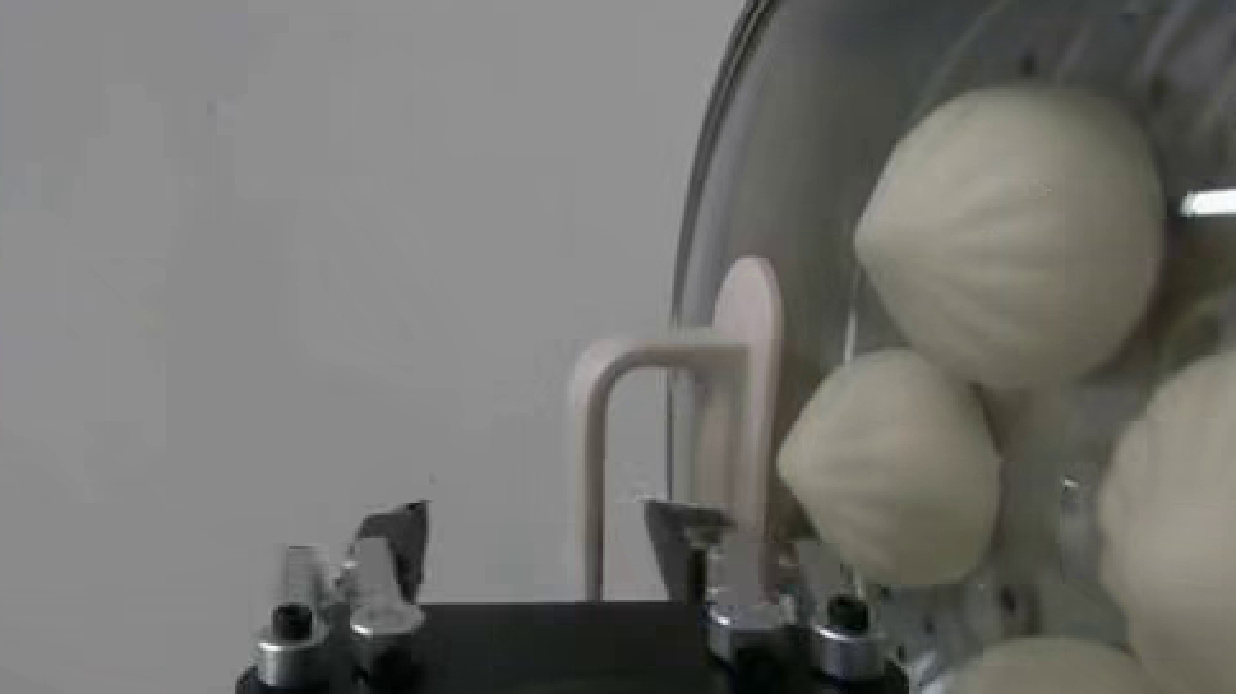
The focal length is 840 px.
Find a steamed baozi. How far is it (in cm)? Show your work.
Location: (1012, 220)
Edges: (949, 369), (1086, 95)
Apparent size = √((1086 - 949)² + (369 - 95)²) = 306 px
Physical size ≈ 7.4 cm
Depth = focal length · physical size / apparent size = 840 · 7.4 / 306 = 20.3 cm
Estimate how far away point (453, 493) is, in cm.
52.1
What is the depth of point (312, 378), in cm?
50.9
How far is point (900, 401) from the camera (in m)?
0.25
